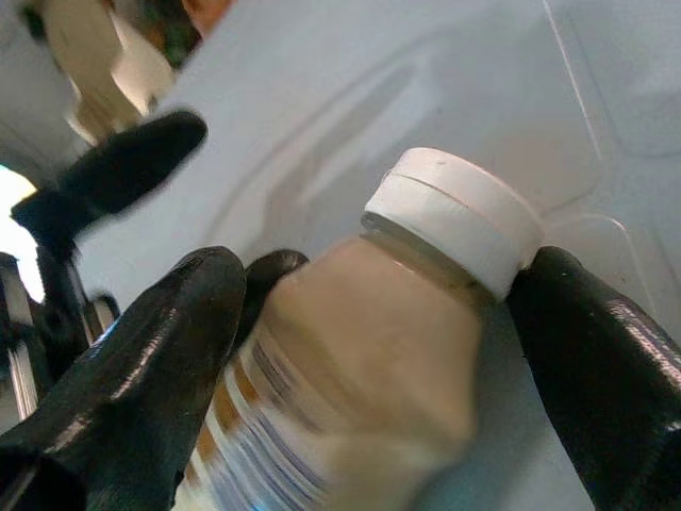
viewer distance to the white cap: 8.5 centimetres
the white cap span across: 1.8 centimetres
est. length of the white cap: 3.5 centimetres
